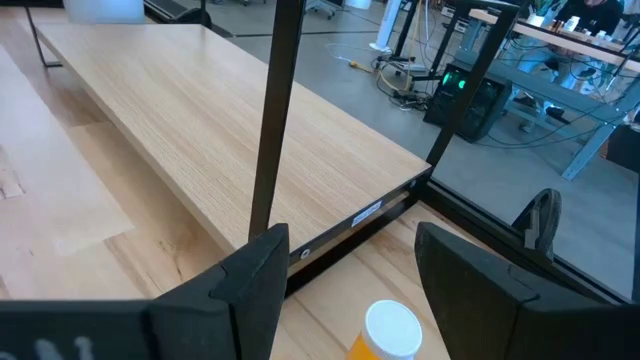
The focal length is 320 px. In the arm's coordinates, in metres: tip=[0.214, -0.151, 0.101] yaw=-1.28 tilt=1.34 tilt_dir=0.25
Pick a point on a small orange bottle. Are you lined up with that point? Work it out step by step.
Small orange bottle: pixel (390, 338)
Where the gripper would land if it went straight down: below the picture
Error right in the picture ≈ 0.030 m
Error up in the picture ≈ -0.001 m
Picture right, in the arm's axes = (cos(yaw), sin(yaw)) = (cos(-1.28), sin(-1.28)) = (0.287, -0.958)
Picture up, in the arm's axes = (-sin(yaw), cos(yaw)) = (0.958, 0.287)
Move = error right × picture right + error up × picture up = 0.030 × (0.287, -0.958) + (-0.001) × (0.958, 0.287) = (0.008, -0.029) m
Goal = tip + move = (0.214, -0.151) + (0.008, -0.029) = (0.222, -0.180) m
Length of the move = √(0.008² + (-0.029)²) = 0.030 m
Lined up (within 0.02 m)? 0.030 ≥ 0.02, so no
